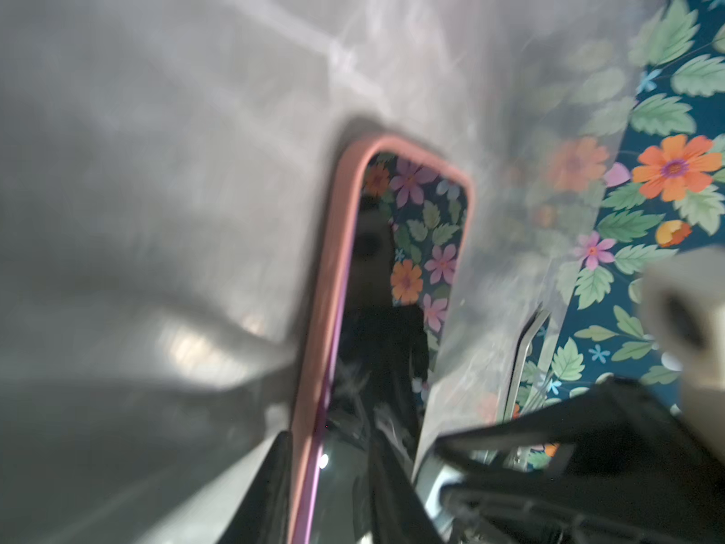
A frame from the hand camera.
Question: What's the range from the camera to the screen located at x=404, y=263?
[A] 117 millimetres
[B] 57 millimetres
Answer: [A]

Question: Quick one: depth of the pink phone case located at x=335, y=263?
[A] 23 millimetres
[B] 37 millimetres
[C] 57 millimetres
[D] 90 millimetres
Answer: [D]

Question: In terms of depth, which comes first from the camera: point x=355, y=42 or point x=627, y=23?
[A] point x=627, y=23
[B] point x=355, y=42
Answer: [B]

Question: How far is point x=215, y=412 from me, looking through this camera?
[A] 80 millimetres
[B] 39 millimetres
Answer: [A]

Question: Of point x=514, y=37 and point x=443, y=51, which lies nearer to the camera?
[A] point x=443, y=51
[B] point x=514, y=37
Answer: [A]

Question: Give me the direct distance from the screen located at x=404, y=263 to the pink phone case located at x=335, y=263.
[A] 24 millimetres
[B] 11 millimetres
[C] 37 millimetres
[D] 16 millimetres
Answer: [C]

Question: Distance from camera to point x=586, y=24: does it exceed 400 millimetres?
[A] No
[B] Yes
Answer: [A]

